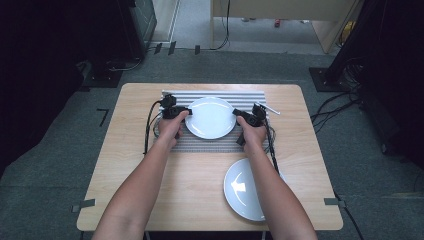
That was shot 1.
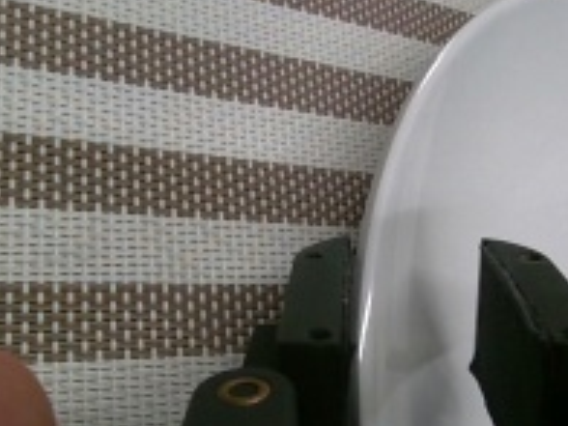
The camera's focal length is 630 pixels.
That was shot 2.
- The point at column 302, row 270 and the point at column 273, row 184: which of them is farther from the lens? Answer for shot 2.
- the point at column 273, row 184
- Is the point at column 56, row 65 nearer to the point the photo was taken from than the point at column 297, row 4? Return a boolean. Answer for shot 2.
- true
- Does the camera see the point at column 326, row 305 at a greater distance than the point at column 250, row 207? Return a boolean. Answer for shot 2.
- false
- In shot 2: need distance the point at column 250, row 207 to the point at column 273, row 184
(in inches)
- 0.3 in
